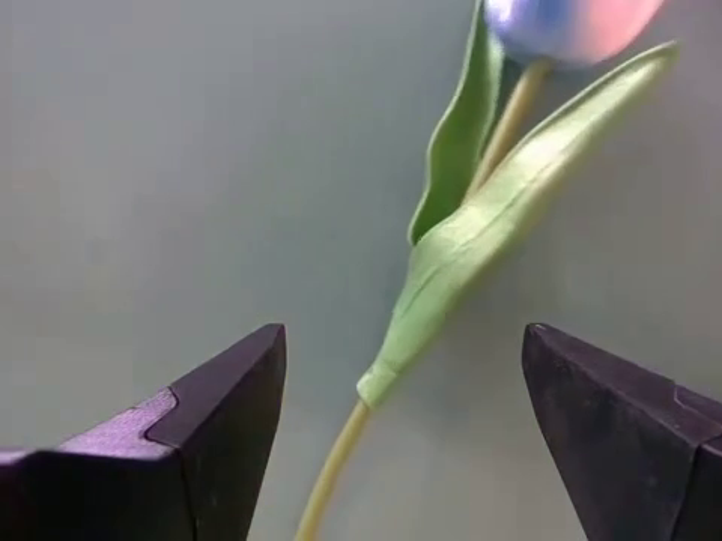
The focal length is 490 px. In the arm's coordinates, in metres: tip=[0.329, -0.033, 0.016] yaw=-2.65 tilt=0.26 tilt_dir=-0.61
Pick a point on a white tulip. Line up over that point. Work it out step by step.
White tulip: pixel (471, 226)
Going straight down, the gripper lands at: (417, 348)
Offset right in the image ≈ 0.010 m
Offset up in the image ≈ 0.027 m
Image right, in the arm's axes = (cos(yaw), sin(yaw)) = (cos(-2.65), sin(-2.65)) = (-0.882, -0.472)
Image up, in the arm's axes = (-sin(yaw), cos(yaw)) = (0.472, -0.882)
Move = offset right * image right + offset up * image up = 0.010 * (-0.882, -0.472) + 0.027 * (0.472, -0.882) = (0.004, -0.029) m
Goal = tip + move = (0.329, -0.033) + (0.004, -0.029) = (0.333, -0.062) m
Length of the move = sqrt(0.004^2 + (-0.029)^2) = 0.029 m
Lined up before the move (within 0.02 m)? 0.029 >= 0.02, so no
